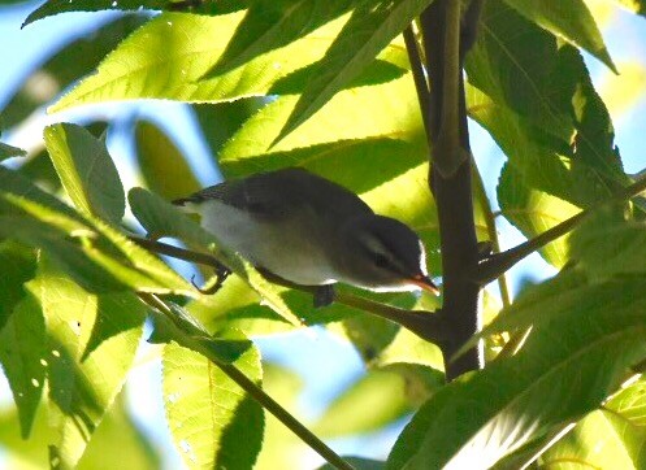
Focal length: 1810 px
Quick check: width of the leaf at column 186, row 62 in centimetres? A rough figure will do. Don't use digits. Four centimetres.
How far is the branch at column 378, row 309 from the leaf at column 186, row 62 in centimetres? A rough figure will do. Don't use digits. Fourteen centimetres.
